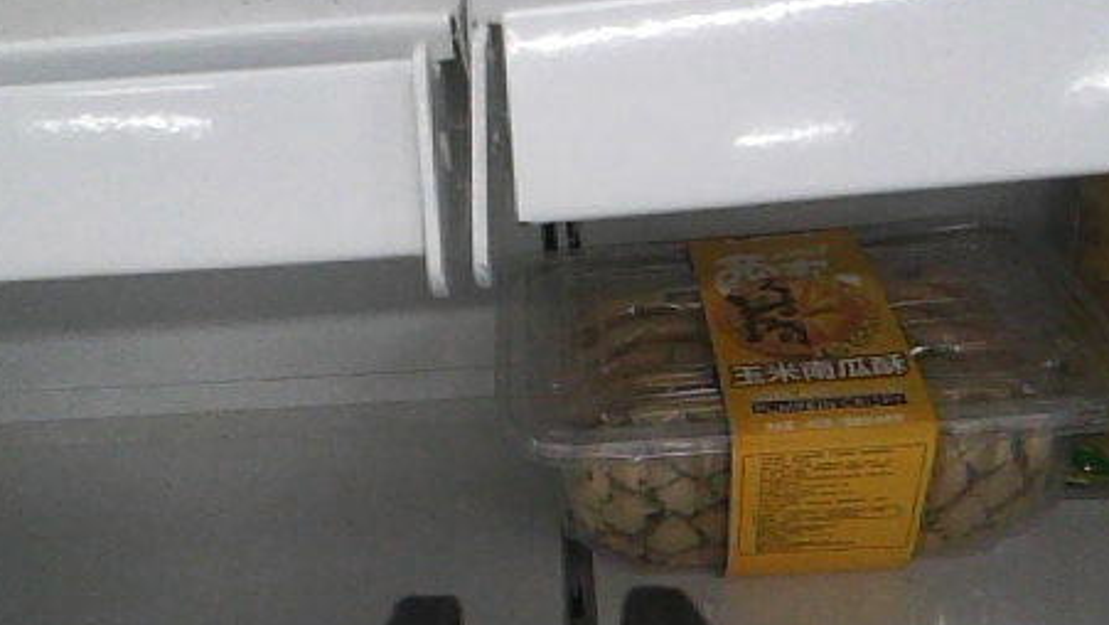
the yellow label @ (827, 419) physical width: 0.074 m
